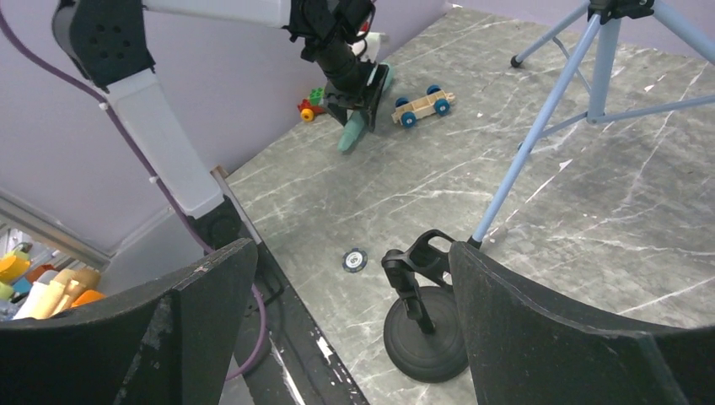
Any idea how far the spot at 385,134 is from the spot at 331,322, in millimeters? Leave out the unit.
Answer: 366
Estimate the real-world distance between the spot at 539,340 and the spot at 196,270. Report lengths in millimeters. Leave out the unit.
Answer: 89
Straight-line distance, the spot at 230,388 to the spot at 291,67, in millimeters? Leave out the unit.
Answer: 620
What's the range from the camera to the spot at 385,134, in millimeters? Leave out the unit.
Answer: 704
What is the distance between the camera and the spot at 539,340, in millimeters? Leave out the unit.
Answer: 71
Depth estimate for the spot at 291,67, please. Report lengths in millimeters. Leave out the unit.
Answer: 792
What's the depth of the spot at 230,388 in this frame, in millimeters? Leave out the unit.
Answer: 491
